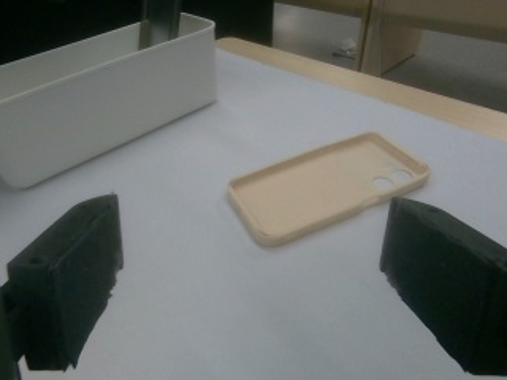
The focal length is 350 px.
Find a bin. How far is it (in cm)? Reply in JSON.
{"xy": [89, 95], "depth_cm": 33.6}
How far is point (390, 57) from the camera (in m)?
1.895
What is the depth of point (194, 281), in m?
0.252
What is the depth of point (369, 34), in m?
1.671
